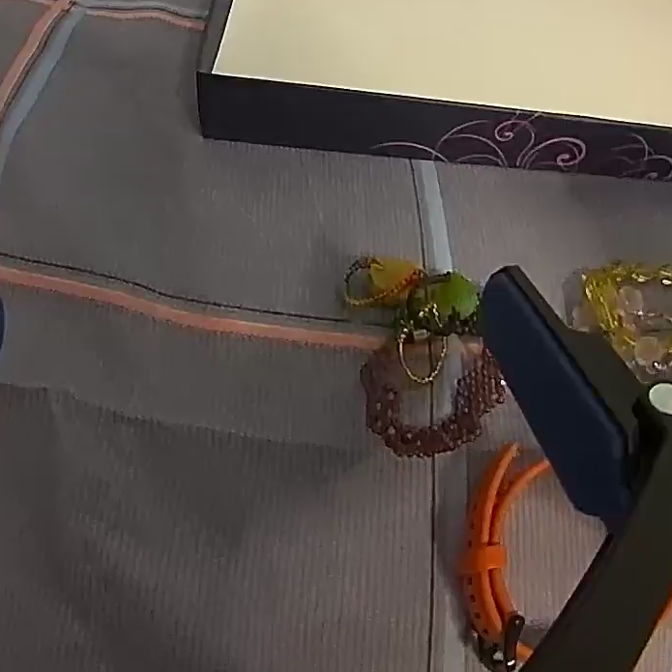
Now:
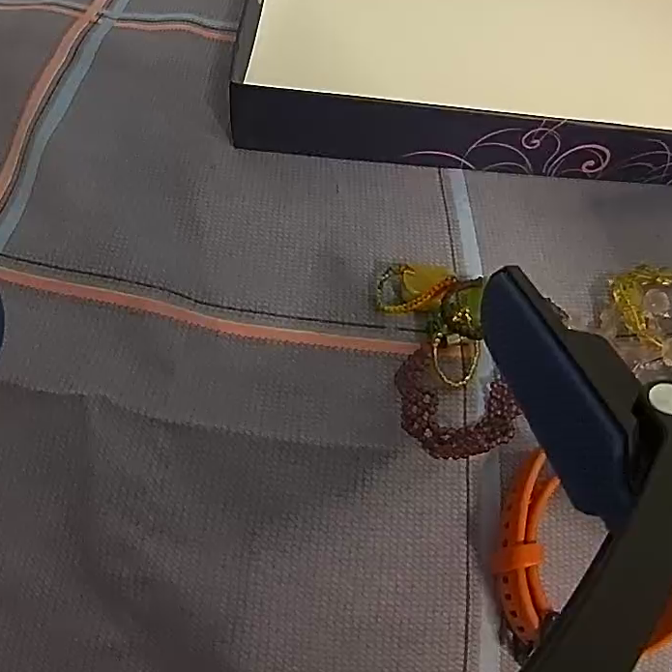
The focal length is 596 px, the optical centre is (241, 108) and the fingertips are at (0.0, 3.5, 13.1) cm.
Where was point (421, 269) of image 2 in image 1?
[389, 263]
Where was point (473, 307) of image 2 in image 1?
[441, 303]
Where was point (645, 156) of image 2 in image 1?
[622, 149]
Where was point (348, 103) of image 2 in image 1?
[318, 94]
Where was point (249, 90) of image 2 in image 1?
[218, 80]
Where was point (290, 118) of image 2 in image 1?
[260, 108]
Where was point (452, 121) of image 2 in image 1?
[424, 112]
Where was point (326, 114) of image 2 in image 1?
[295, 105]
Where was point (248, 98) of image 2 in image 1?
[216, 88]
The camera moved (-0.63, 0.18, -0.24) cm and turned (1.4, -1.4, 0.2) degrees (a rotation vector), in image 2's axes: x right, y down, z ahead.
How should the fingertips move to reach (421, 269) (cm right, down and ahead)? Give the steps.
Same point in image 1: (389, 263)
Lens distortion: too large to triangulate
Depth by eye: about 17.5 cm
Right of the camera: about 5.6 cm
Down from the camera: about 5.0 cm
From the fingertips = (right, down, depth) - fingertips = (5.6, 5.0, 17.5) - (0.0, 3.5, 13.1) = (5.6, 1.5, 4.4) cm
Would closing now pinch that exact spot? no
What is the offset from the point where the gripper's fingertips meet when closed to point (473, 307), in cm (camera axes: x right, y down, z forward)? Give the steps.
Same point in image 1: (441, 303)
Lens distortion: too large to triangulate
Depth by eye: about 16.3 cm
Right of the camera: about 7.0 cm
Down from the camera: about 6.0 cm
From the fingertips = (right, down, depth) - fingertips = (7.0, 6.0, 16.3) - (0.0, 3.5, 13.1) = (7.0, 2.5, 3.2) cm
Would closing now pinch that exact spot? no
